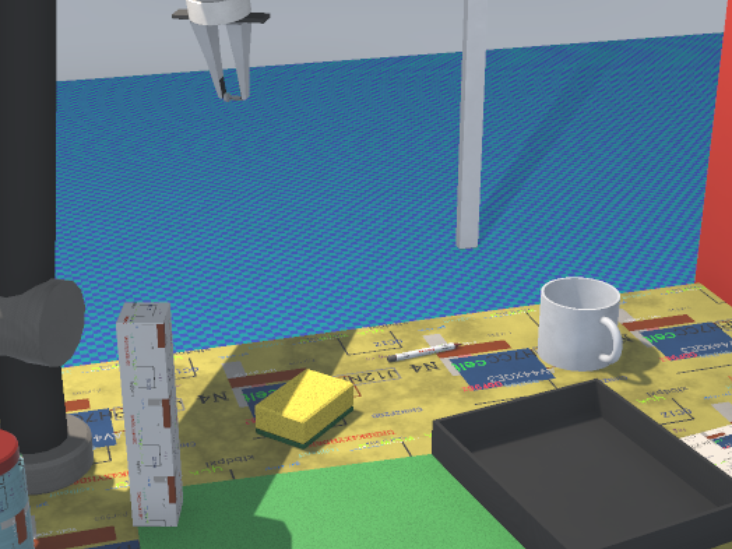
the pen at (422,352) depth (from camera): 147 cm.
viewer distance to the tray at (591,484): 122 cm.
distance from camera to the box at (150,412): 111 cm.
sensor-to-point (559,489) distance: 121 cm.
